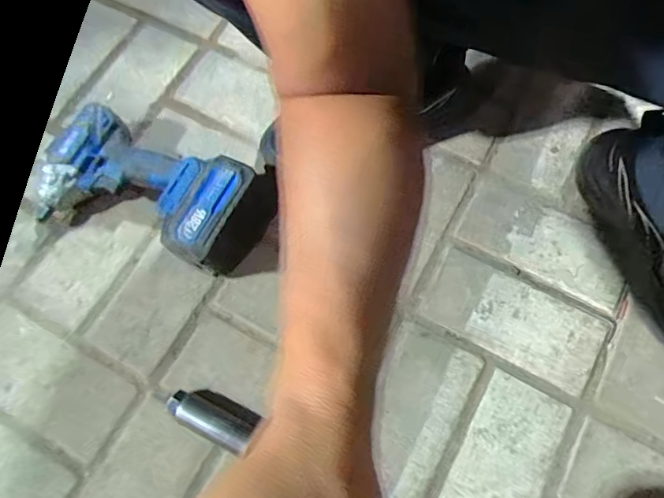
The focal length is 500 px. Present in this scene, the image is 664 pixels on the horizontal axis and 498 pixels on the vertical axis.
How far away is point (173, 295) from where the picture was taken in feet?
1.848

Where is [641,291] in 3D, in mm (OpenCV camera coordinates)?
(324, 45, 527)

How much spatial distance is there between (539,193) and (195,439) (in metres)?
0.467

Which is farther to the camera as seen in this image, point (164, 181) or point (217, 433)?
point (164, 181)

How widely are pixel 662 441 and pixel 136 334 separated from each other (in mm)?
549

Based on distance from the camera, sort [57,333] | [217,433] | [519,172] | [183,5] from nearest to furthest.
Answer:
[217,433], [57,333], [519,172], [183,5]

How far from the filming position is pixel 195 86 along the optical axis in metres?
0.617

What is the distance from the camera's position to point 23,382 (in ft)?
1.701

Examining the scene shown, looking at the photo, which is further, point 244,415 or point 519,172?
point 519,172

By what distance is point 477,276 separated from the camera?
0.554 metres

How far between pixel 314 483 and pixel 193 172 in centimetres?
39.9

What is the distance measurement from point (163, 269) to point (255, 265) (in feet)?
0.338

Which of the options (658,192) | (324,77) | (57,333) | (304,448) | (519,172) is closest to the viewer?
(304,448)

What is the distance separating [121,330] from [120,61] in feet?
1.047

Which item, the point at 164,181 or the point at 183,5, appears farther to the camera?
the point at 183,5

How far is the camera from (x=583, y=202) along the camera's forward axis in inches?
22.91

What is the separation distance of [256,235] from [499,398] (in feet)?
1.025

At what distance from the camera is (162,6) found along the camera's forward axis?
2.252ft

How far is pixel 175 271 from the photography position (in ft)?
1.893

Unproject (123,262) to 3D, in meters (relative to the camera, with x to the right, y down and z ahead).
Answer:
(-0.233, 0.015, 0.562)

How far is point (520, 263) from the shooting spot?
559 mm

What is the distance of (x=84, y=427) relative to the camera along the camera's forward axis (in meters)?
0.503

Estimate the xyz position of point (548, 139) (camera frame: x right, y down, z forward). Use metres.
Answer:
(0.263, -0.133, 0.610)
